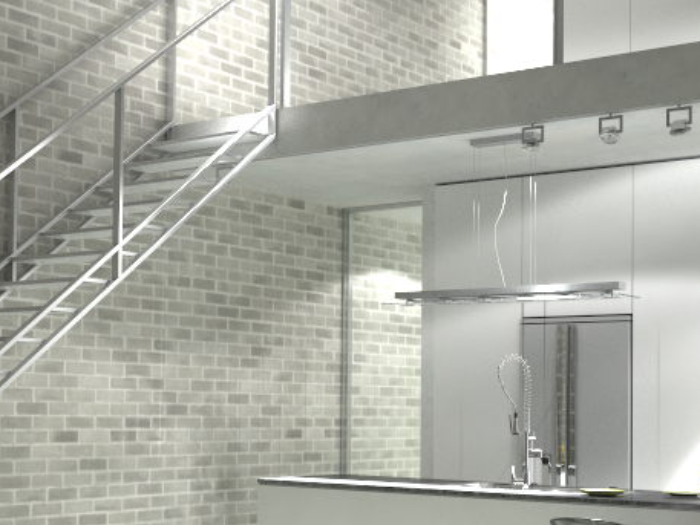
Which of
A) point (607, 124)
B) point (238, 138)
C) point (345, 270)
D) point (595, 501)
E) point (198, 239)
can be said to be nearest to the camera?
point (595, 501)

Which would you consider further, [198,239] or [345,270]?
[345,270]

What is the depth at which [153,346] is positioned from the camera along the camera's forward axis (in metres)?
8.97

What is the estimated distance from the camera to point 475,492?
23.8ft

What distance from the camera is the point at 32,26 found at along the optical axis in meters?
8.21

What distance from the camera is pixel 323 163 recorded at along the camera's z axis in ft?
29.3

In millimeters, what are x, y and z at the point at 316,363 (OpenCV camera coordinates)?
(-262, 784, 10546)

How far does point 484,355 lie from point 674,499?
2.68 metres

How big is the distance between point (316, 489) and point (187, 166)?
7.45 ft

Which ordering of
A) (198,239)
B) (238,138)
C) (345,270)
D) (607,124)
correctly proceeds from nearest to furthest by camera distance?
(607,124) < (238,138) < (198,239) < (345,270)

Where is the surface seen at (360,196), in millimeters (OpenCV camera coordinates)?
(72, -491, 10371)

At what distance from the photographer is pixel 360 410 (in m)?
10.7

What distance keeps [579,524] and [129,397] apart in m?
3.53

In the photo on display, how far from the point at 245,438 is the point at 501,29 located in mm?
5191

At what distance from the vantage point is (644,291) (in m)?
8.87

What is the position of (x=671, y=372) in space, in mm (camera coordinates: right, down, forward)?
(1980, 694, 8720)

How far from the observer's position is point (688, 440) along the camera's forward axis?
8.62 meters

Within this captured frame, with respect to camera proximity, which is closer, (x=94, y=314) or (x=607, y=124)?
(x=607, y=124)

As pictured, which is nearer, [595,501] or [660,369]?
[595,501]

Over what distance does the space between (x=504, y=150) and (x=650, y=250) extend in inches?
45.6

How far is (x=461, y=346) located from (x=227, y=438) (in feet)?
5.78

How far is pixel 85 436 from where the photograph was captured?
8376mm

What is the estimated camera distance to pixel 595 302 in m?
9.04
